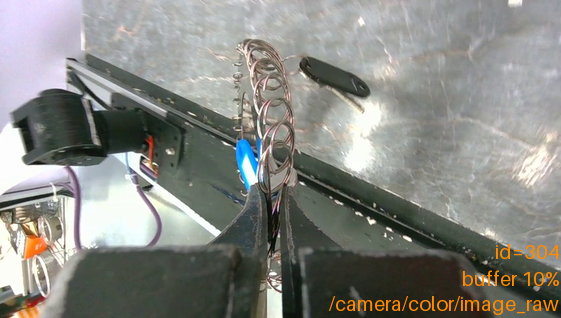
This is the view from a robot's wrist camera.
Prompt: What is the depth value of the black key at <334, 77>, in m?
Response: 0.25m.

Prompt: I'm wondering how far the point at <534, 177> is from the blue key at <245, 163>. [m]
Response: 0.19m.

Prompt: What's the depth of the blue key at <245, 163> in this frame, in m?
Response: 0.15m.

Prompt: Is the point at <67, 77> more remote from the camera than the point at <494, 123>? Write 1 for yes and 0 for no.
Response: 1

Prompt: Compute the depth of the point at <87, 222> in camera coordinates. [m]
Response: 0.64m.

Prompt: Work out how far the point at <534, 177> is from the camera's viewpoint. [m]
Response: 0.18m.

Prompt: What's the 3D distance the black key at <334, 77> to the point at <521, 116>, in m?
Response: 0.14m.

